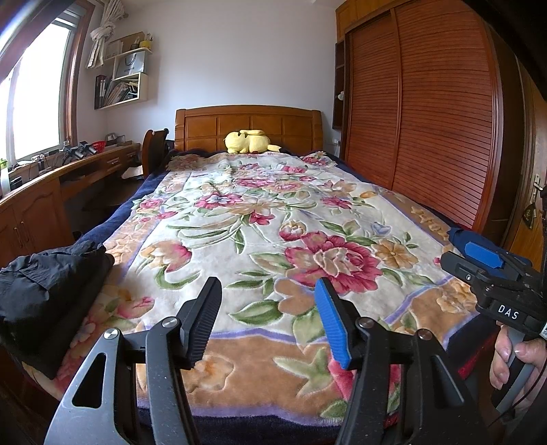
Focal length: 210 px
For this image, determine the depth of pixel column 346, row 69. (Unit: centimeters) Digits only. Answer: 132.8
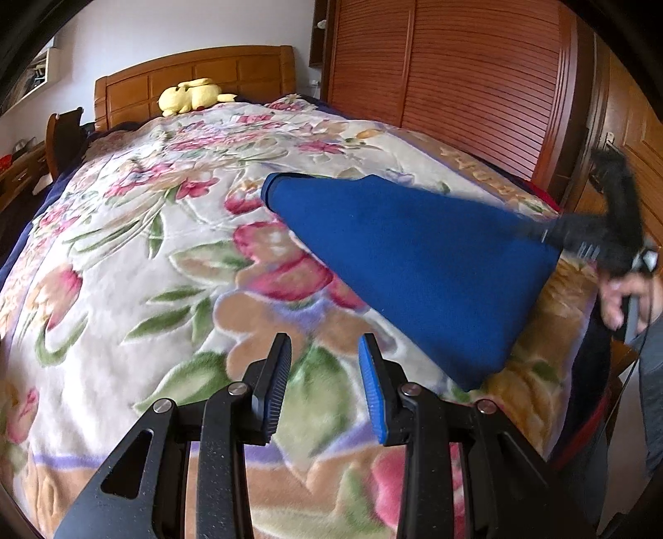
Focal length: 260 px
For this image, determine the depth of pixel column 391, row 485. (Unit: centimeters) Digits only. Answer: 12.1
